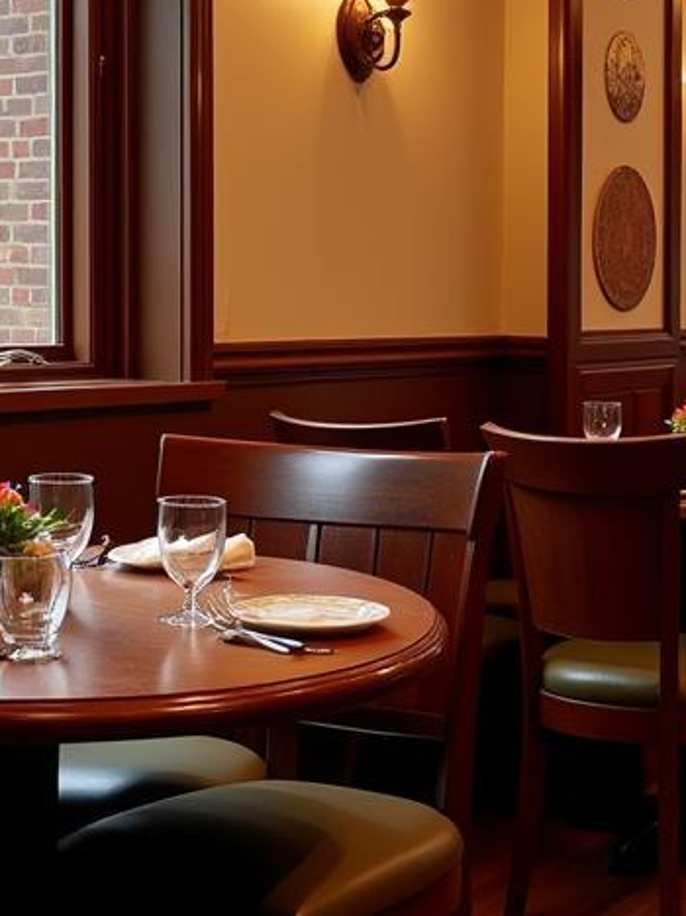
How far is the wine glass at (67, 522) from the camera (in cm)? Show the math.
Edge pixels: (69, 471), (70, 567)
Actual span ≈ 11.7 cm
Span in pixels = sqrt((70 - 69)^2 + (567 - 471)^2) = 96 px
Focal length ≈ 1820 px
Depth = focal length * actual span / span in pixels = 1820 * 11.7 / 96 = 221.8 cm
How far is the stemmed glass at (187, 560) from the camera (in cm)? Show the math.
Edge pixels: (192, 495), (192, 624)
Actual span ≈ 15.2 cm
Span in pixels = 624 - 495 = 129 px
Depth = focal length * actual span / span in pixels = 1820 * 15.2 / 129 = 214.4 cm
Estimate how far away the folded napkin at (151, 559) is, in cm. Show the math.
Edge pixels: (106, 559), (256, 552)
Actual span ≈ 21.9 cm
Span in pixels = sqrt((256 - 106)^2 + (559 - 552)^2) = 150 px
Depth = focal length * actual span / span in pixels = 1820 * 21.9 / 150 = 265.7 cm
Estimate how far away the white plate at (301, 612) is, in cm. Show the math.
Edge pixels: (231, 613), (390, 613)
Actual span ≈ 19.4 cm
Span in pixels = 390 - 231 = 159 px
Depth = focal length * actual span / span in pixels = 1820 * 19.4 / 159 = 222.1 cm
